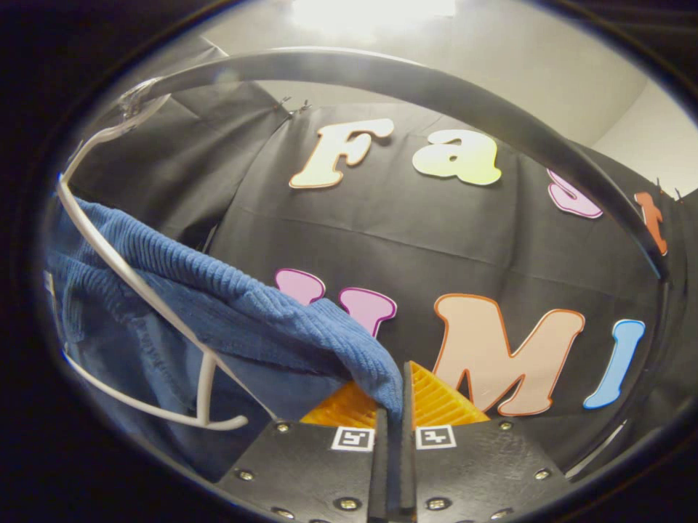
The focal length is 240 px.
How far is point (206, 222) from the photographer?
60.6 cm

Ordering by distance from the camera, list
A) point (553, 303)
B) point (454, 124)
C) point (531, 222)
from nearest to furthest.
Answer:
point (553, 303), point (531, 222), point (454, 124)

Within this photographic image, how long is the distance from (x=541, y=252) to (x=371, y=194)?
421mm

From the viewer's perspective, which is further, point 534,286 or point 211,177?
point 211,177

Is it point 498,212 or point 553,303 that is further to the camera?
point 498,212

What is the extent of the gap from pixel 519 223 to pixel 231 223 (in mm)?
779

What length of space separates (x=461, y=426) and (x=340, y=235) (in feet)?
1.563

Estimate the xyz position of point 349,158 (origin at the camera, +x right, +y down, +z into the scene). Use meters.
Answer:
(-0.011, -0.330, 0.602)

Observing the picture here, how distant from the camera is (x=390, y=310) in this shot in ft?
1.337

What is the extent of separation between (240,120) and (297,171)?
406mm

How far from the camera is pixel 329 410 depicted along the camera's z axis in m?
0.085

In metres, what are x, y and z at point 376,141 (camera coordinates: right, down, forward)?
(0.066, -0.411, 0.610)

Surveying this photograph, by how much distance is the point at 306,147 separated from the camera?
0.695 m

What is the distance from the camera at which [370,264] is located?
18.26 inches

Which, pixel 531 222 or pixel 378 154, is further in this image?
pixel 378 154

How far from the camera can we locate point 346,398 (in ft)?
0.308

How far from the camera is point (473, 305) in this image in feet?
1.188

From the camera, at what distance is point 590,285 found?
0.294m

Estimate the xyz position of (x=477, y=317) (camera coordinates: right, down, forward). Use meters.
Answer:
(0.224, 0.115, 0.355)

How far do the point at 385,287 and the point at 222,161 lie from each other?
70.2 centimetres

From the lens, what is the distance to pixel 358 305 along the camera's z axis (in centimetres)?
43.2

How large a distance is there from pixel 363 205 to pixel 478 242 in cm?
27.4

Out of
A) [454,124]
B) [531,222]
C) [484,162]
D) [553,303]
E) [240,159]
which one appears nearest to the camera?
[553,303]
